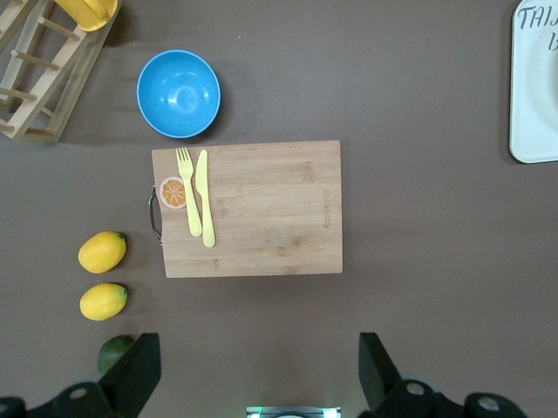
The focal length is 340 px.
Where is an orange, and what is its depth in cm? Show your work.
Position in the image: (171, 189)
Endpoints: (172, 177), (172, 208)
Size in the image = 208 - 177 = 31 px
Physical size ≈ 5.6 cm
Distance = focal length * physical size / size in the image = 340 * 5.6 / 31 = 61.4 cm
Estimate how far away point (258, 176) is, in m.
0.590
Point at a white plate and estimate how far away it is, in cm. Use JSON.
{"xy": [534, 106], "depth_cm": 56.3}
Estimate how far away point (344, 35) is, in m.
0.556
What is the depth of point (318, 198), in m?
0.592
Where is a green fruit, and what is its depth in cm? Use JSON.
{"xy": [117, 346], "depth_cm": 62.8}
